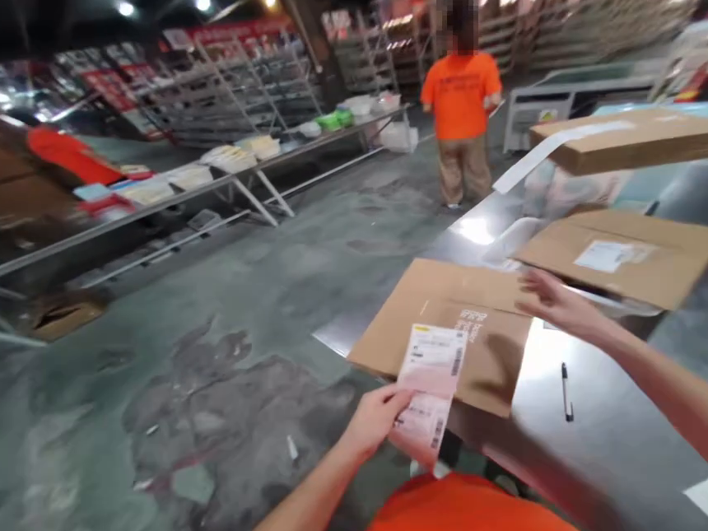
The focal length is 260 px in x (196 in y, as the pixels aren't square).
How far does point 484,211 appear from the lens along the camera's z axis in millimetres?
1102

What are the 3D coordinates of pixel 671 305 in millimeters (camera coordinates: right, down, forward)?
(582, 94, 386)

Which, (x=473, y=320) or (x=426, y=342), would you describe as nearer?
(x=426, y=342)

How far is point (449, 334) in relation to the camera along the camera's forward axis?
343 mm

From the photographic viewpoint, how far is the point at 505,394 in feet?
1.223

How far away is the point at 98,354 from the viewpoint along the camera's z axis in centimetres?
201.9

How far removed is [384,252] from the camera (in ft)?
6.636

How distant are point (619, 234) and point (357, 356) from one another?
0.735m

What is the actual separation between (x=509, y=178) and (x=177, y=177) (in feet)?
7.705

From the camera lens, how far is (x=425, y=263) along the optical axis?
63.4 centimetres

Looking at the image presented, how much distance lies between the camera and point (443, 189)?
2222mm

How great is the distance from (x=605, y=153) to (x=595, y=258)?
1.059 ft

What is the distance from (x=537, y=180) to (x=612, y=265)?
439 millimetres

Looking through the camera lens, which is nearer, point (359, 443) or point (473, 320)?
point (359, 443)

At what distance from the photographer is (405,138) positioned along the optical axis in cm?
347.7

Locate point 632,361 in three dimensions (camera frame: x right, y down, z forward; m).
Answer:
(0.298, 0.136, 0.227)

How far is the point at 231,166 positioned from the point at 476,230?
2.176 m

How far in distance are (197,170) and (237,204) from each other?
4.624 feet

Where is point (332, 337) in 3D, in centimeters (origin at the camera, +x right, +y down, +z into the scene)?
(-12.1, 58.1, 160.0)

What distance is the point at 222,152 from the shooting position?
245.3cm
